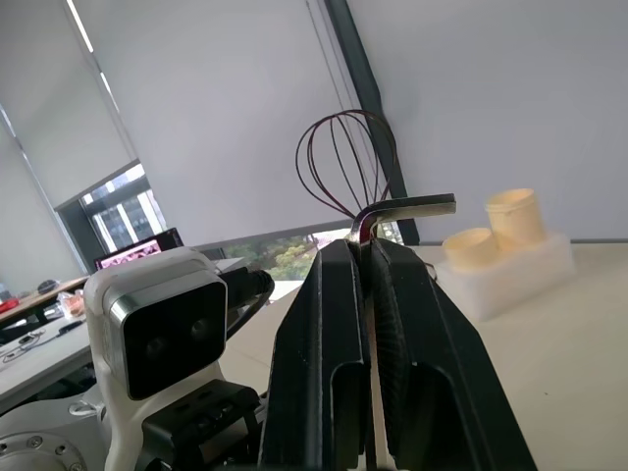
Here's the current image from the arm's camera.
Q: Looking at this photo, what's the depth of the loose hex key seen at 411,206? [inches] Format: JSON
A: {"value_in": 4.0}
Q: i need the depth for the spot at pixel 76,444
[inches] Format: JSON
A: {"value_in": 7.0}
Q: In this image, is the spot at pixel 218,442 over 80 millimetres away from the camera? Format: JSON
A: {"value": true}
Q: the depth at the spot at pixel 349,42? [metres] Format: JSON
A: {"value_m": 0.772}
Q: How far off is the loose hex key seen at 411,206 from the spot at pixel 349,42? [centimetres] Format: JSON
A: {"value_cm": 77.1}
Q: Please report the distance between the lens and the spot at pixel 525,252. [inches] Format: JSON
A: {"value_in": 18.2}
